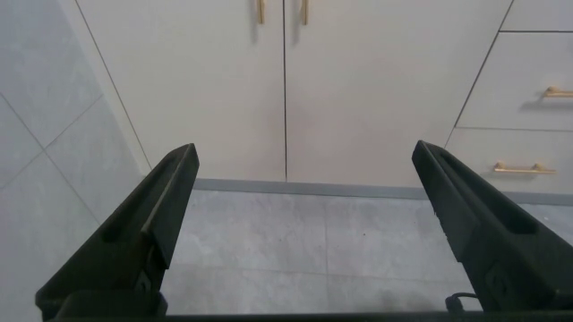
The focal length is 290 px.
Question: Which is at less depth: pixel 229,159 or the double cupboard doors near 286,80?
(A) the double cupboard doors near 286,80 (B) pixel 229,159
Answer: A

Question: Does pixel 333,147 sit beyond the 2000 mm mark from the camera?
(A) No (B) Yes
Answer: A

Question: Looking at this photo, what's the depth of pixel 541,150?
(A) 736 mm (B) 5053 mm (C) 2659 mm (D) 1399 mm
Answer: A

